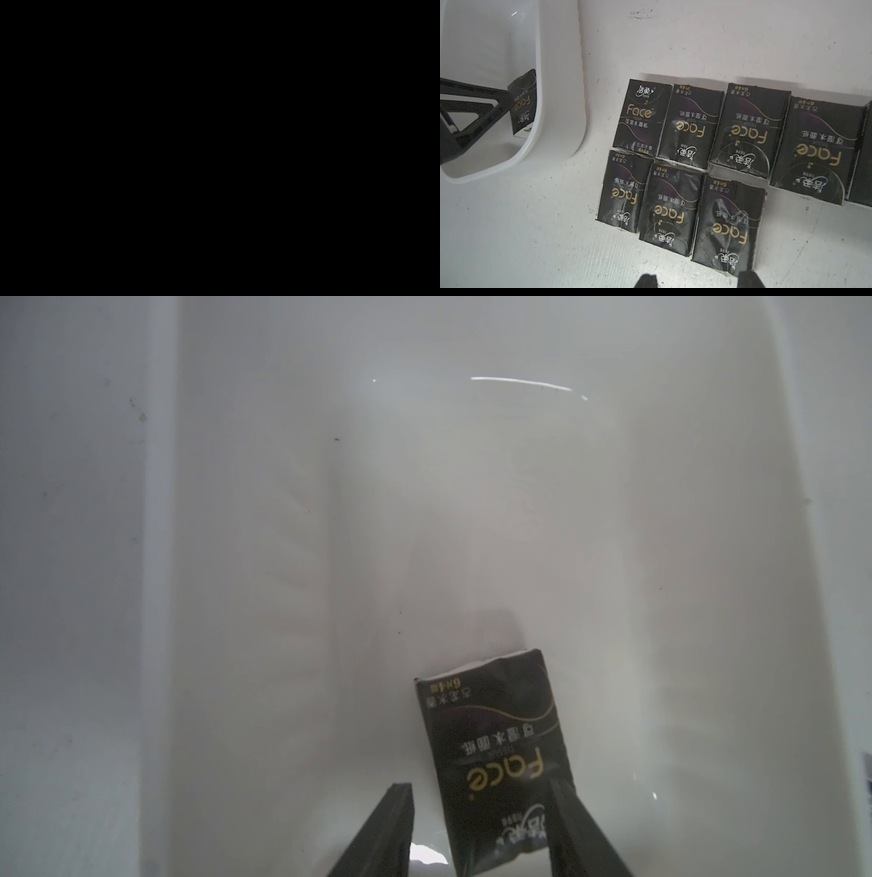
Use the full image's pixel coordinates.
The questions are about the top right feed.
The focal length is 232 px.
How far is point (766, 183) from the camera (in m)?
0.180
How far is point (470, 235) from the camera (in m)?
0.305
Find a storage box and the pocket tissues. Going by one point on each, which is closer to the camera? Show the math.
Storage box: pixel (559, 39), depth ~ 23.0 cm
Pocket tissues: pixel (746, 132), depth ~ 16.8 cm
Compare the depths: 16.8 < 23.0
Closer: pocket tissues
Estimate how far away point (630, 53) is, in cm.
24.0
